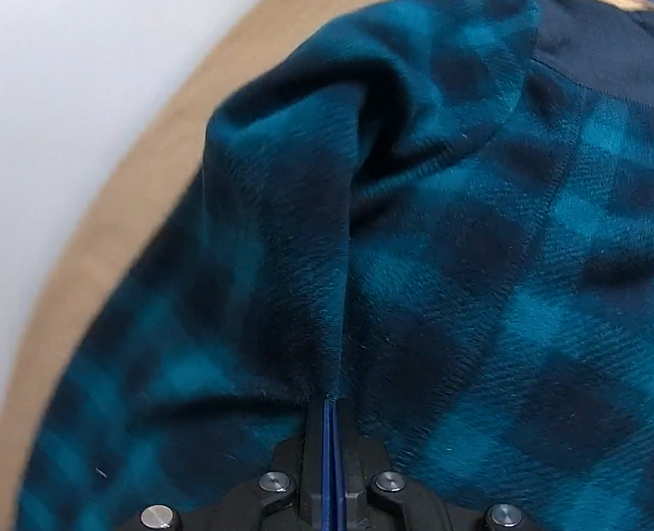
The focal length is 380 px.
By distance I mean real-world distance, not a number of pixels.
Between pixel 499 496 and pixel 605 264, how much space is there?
0.101 meters

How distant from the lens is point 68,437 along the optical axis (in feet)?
0.551

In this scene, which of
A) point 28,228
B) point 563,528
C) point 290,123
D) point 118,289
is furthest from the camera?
point 28,228

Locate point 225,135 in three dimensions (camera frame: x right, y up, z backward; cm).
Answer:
(-4.6, 6.1, -16.1)

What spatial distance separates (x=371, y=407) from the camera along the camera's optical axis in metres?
0.131

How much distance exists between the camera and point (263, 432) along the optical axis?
0.133 m

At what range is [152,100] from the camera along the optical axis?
292 millimetres

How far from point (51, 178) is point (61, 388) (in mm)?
174

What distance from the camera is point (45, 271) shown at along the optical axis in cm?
26.5

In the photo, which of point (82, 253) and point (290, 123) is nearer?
point (290, 123)

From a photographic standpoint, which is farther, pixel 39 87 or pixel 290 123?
pixel 39 87

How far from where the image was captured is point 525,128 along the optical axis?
176mm

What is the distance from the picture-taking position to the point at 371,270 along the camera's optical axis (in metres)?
0.155

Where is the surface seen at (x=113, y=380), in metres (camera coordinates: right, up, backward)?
(-0.115, -0.059, -0.172)

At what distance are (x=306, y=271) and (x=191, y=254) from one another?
0.241 ft

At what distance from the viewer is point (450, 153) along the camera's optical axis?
17.4 cm

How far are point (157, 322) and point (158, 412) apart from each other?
4.6cm

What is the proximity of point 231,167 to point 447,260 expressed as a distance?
9.9 cm

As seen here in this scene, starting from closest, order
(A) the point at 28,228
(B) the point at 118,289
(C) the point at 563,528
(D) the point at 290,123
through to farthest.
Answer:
1. (C) the point at 563,528
2. (D) the point at 290,123
3. (B) the point at 118,289
4. (A) the point at 28,228

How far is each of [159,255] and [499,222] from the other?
0.559 ft

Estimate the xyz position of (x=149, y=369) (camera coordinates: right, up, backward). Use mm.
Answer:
(-88, -49, -165)

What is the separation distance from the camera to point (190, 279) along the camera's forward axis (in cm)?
17.5

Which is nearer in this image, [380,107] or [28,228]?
[380,107]
